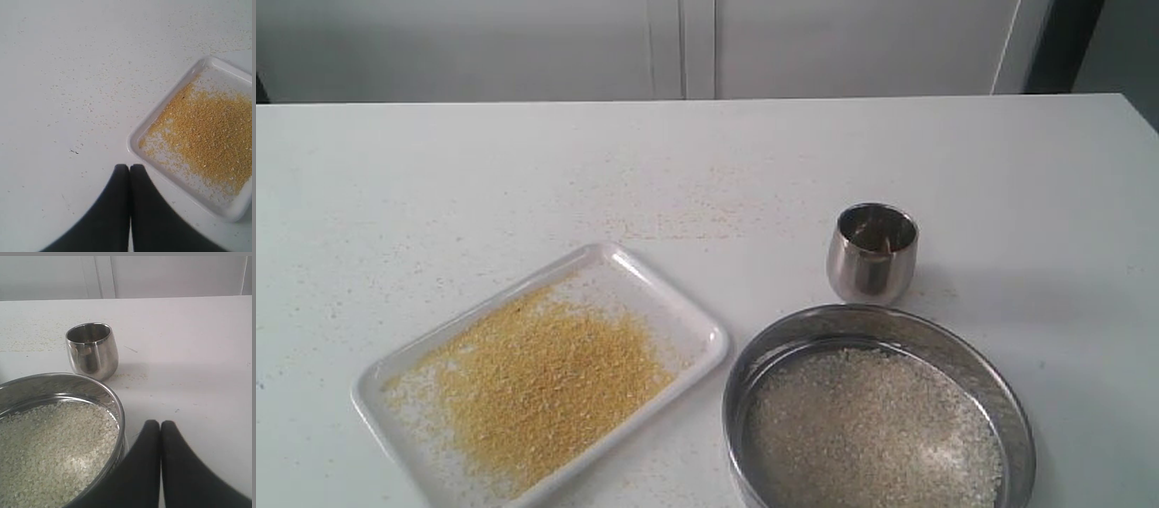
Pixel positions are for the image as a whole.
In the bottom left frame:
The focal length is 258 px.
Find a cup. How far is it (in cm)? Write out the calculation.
Position in the image: (92, 351)
Edges: (69, 356), (116, 347)
Size in pixels = sqrt((116 - 69)^2 + (356 - 347)^2) = 48 px
Actual size: about 6.9 cm
Distance = focal length * actual size / size in pixels = 258 * 6.9 / 48 = 37.1 cm
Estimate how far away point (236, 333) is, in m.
0.51
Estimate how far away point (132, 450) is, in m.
0.09
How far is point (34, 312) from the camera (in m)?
0.64
